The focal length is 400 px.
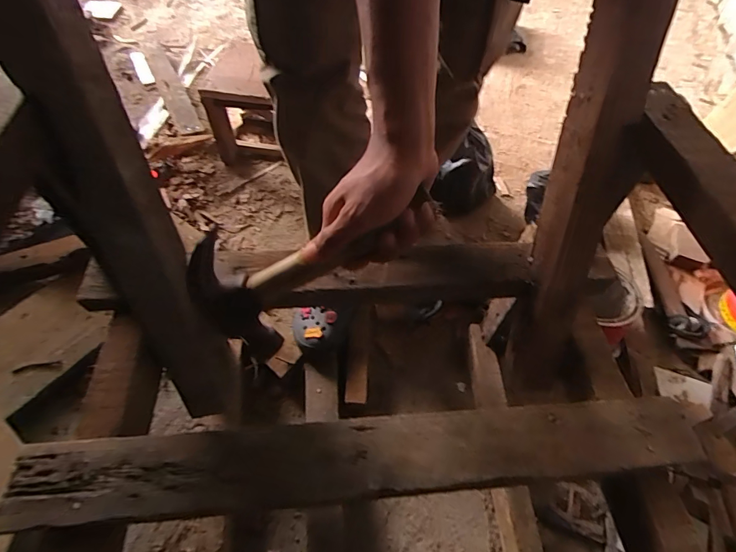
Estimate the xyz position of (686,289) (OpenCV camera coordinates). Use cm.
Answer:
(70.4, 3.1, 85.5)

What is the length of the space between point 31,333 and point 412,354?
0.687 m

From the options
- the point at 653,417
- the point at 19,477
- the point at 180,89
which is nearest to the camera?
the point at 19,477

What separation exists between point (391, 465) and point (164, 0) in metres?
2.104

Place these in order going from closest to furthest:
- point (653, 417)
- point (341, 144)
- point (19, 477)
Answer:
point (19, 477) → point (653, 417) → point (341, 144)

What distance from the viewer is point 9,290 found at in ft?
2.409

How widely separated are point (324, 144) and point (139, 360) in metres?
0.311

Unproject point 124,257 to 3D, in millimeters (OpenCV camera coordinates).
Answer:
(-215, -17, 362)

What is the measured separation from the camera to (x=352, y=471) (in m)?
0.327

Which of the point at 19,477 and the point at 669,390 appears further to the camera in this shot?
the point at 669,390

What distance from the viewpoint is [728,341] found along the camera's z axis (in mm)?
783

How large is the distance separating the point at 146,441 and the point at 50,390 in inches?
20.62

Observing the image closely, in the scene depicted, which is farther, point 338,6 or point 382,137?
point 338,6

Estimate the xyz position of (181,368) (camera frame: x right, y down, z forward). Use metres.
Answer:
(-0.194, 0.096, 0.428)

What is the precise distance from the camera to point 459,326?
0.803 m

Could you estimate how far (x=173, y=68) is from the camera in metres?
1.270

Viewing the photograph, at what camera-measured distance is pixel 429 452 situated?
343 millimetres

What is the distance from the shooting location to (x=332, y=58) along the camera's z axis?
1.411ft

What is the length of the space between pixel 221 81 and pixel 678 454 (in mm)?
1035

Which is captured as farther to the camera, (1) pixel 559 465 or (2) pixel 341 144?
(2) pixel 341 144

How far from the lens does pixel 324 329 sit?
695 mm

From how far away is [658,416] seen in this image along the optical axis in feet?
1.216

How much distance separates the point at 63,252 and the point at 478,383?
797 mm
